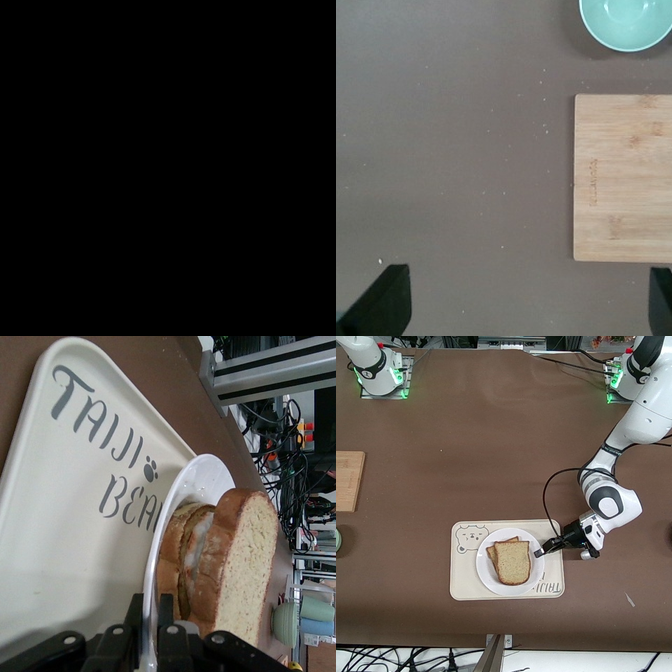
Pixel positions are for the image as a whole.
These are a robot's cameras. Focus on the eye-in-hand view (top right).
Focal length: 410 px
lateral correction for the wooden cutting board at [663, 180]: Right
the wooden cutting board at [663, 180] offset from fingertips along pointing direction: 15.1 in
